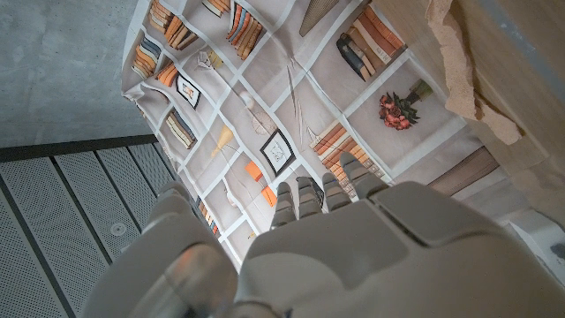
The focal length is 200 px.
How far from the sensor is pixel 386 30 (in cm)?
46.4

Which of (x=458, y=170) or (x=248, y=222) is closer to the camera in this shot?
(x=458, y=170)

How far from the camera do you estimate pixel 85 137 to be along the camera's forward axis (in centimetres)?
123.9

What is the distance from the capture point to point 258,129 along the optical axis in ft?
2.112

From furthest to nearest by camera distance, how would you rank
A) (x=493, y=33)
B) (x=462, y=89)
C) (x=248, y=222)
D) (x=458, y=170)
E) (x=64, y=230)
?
(x=64, y=230)
(x=248, y=222)
(x=458, y=170)
(x=462, y=89)
(x=493, y=33)

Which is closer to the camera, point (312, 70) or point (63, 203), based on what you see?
point (312, 70)

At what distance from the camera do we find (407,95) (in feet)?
1.540

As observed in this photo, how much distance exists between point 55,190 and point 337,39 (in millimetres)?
1501

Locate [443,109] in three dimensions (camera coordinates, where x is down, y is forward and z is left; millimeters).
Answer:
(-113, 447, -376)

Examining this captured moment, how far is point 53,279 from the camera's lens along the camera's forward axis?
2.940 feet

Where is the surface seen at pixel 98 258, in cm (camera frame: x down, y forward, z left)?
(46.2, 104.5, 95.6)

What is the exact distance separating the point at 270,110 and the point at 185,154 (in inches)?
17.12

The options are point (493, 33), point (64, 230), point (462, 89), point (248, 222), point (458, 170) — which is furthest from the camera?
point (64, 230)

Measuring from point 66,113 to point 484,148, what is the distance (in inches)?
66.71

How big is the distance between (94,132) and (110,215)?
0.505 metres

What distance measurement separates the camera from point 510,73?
24.1cm

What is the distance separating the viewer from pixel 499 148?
15.33 inches

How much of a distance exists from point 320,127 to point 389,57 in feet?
0.725

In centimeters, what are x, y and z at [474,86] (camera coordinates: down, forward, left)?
(-11.4, 31.4, -31.3)

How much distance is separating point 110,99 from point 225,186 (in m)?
0.972

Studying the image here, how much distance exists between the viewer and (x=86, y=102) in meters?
1.060

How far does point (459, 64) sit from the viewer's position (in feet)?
0.991

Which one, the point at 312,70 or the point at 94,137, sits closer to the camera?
the point at 312,70
